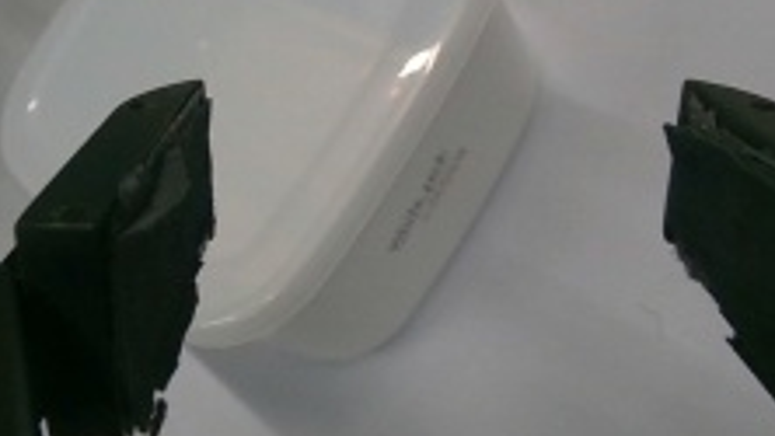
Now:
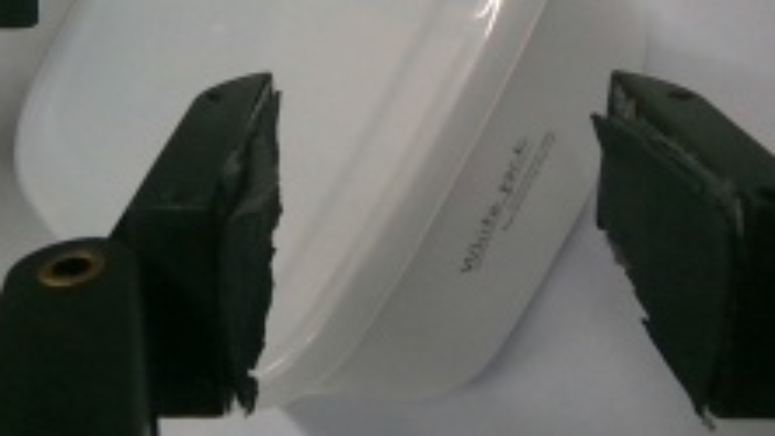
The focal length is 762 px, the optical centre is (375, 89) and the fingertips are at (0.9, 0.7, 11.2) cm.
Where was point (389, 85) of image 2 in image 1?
[347, 101]
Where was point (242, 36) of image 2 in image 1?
[218, 53]
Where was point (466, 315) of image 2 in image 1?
[389, 284]
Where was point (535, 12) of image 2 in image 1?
[463, 56]
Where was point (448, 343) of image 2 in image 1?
[378, 305]
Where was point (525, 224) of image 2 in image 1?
[440, 215]
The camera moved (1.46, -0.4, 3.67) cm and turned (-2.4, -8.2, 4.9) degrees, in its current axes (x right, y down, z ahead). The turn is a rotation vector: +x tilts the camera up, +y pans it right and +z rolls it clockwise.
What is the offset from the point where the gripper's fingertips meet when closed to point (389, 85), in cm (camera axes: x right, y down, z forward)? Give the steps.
In image 1: (347, 101)
Lens distortion: small
With the camera's turn undone = (347, 101) rotated by (2.4, 8.2, -4.9) degrees = (456, 67)
Shift in x = 456 - 389 = 67 px
Pixels from centre = 456 - 375 = 81 px
Depth = (focal length * move right - pixels from centre * move ahead) / shift = (762 * 1.46 - 81 * 3.67) / 67 = (1112.52 - 297.27) / 67 = 815.25 / 67 = 12.2 cm
Right of the camera = (x - centre x) * depth / focal length = (389 - 375) * 12.2 / 762 = 0.2 cm
Down from the camera = (y - centre y) * depth / focal length = (85 - 89) * 12.2 / 762 = -0.1 cm
Offset = (right, down, depth) - fingertips = (0.2, -0.1, 12.2) - (0.9, 0.7, 11.2) = (-0.7, -0.8, 1.0) cm
Would the fingertips close on that exact spot? maybe
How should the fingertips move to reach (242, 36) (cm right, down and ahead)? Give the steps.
In image 1: (218, 53)
Lens distortion: small
With the camera's turn undone = (218, 53) rotated by (2.4, 8.2, -4.9) degrees = (325, 31)
Shift in x = 325 - 242 = 83 px
Pixels from centre = 325 - 375 = -50 px
Depth = (focal length * move right - pixels from centre * move ahead) / shift = (762 * 1.46 - (-50) * 3.67) / 83 = (1112.52 - (-183.5)) / 83 = 1296.02 / 83 = 15.6 cm
Right of the camera = (x - centre x) * depth / focal length = (242 - 375) * 15.6 / 762 = -2.7 cm
Down from the camera = (y - centre y) * depth / focal length = (36 - 89) * 15.6 / 762 = -1.1 cm
Offset = (right, down, depth) - fingertips = (-2.7, -1.1, 15.6) - (0.9, 0.7, 11.2) = (-3.6, -1.8, 4.4) cm
Would the fingertips close on that exact spot? no
